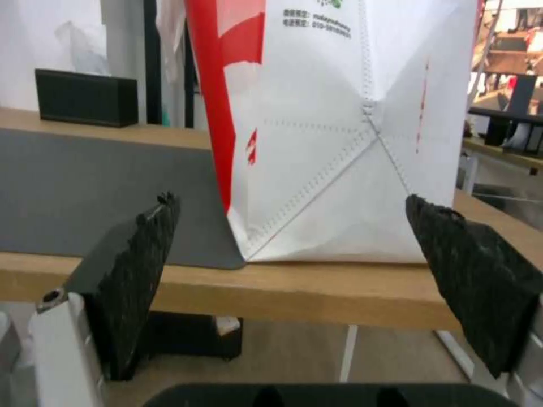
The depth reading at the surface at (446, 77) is 23.0 centimetres.
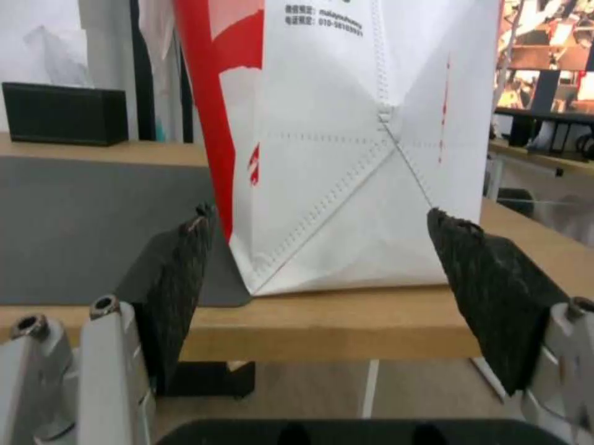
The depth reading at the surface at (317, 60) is 21.2 centimetres.
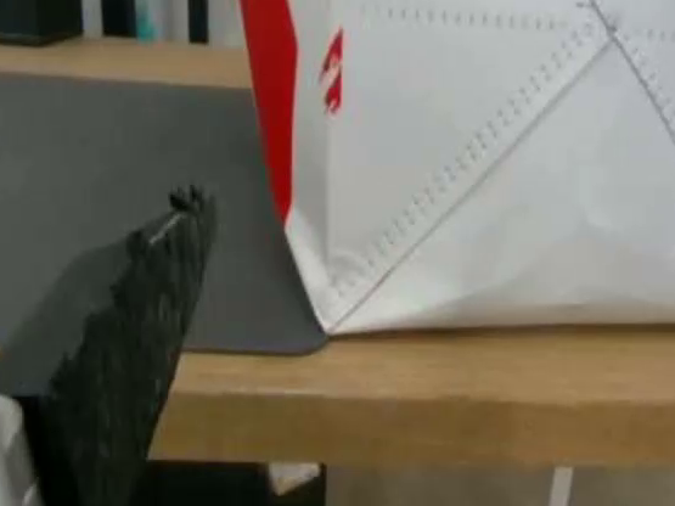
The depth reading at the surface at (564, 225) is 21.9 centimetres.
